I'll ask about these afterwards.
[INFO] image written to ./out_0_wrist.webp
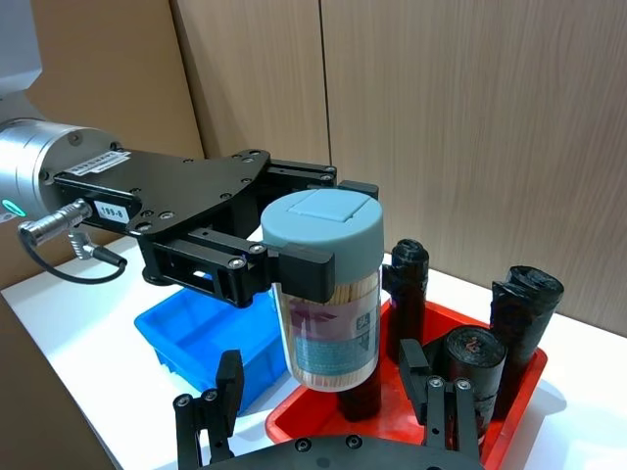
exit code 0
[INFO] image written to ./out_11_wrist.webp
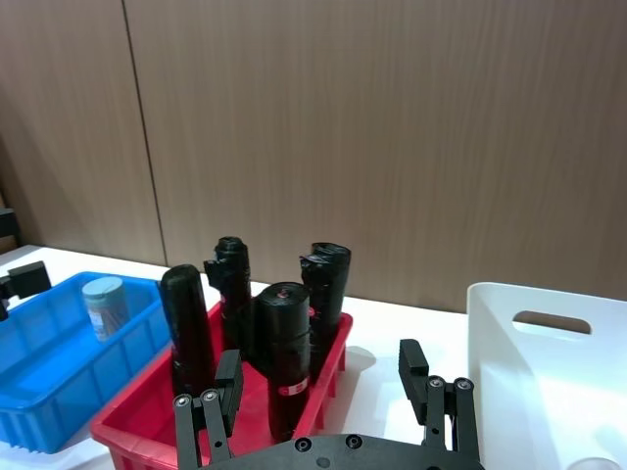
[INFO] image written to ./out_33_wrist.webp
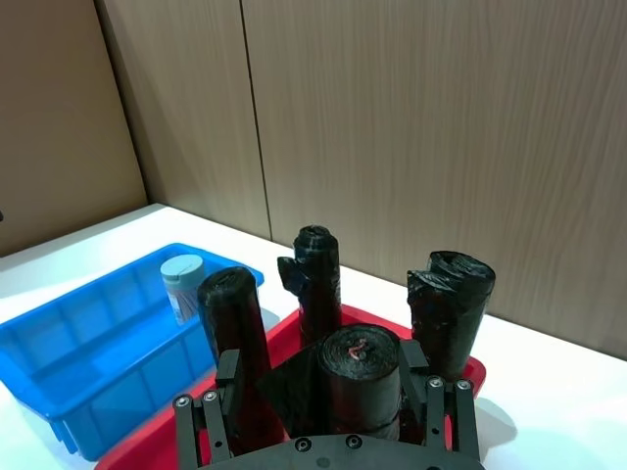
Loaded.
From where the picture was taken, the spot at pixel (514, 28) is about 13 inches away.
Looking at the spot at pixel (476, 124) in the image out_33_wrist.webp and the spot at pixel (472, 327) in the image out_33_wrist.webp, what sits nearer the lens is the spot at pixel (472, 327) in the image out_33_wrist.webp.
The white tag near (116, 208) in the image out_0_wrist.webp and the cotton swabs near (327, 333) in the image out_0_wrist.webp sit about 4 inches from each other.
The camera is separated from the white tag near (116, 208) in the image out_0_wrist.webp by 7 inches.
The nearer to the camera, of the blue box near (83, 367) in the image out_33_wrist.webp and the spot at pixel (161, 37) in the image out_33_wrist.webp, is the blue box near (83, 367) in the image out_33_wrist.webp.
